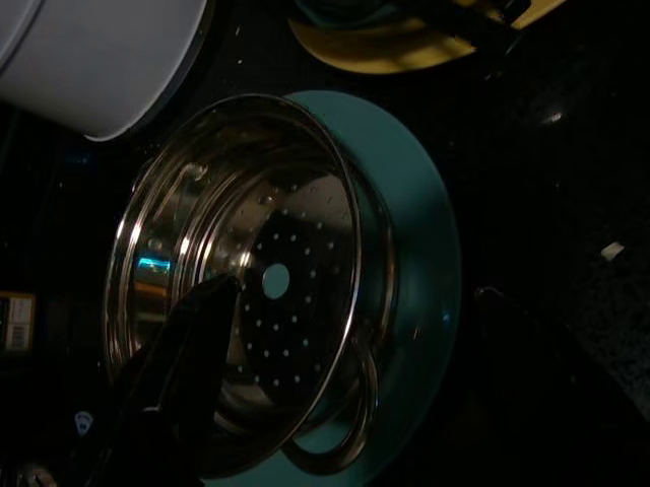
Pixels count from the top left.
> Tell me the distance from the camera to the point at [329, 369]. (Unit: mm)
97
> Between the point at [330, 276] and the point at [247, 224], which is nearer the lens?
point at [330, 276]
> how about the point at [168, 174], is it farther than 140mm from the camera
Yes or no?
yes
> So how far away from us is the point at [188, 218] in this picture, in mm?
254
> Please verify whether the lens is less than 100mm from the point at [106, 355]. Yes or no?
no
